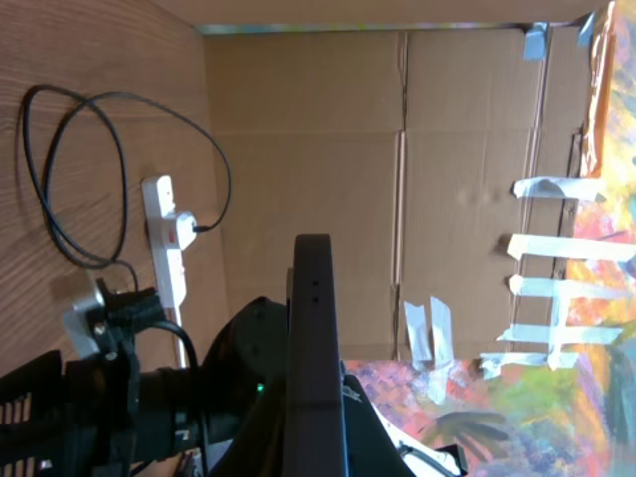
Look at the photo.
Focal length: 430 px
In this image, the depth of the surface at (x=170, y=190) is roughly 67 cm.
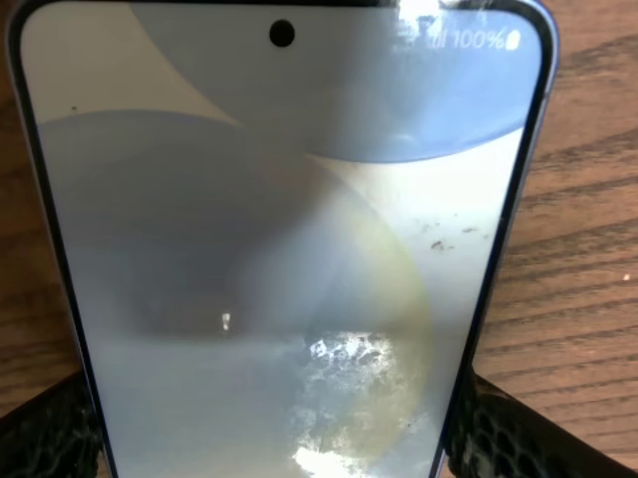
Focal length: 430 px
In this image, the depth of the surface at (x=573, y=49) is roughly 7 cm.
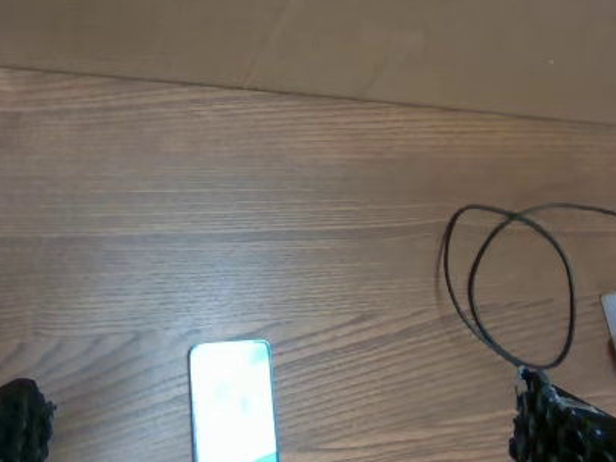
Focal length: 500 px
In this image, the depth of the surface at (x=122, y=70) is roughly 49 cm.
